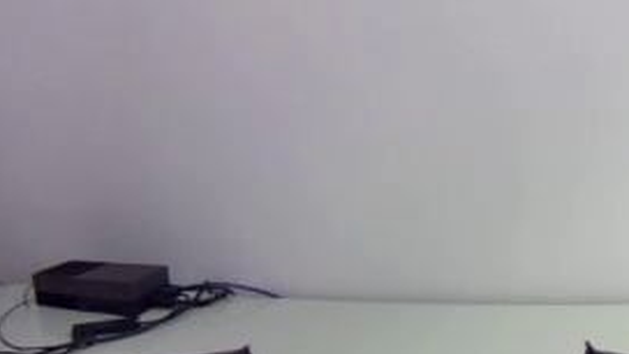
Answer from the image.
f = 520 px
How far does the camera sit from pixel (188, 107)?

roughly 0.87 m

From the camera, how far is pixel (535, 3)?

roughly 0.69 m

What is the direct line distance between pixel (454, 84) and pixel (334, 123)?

roughly 0.19 m

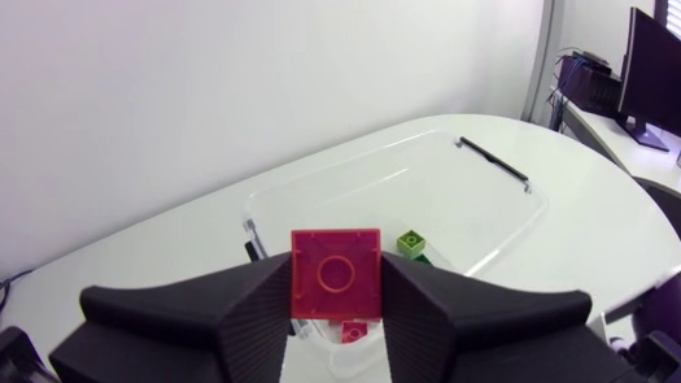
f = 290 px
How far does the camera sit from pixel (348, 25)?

roughly 0.54 m

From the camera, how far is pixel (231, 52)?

roughly 0.44 m

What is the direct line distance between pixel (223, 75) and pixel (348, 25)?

roughly 0.28 m

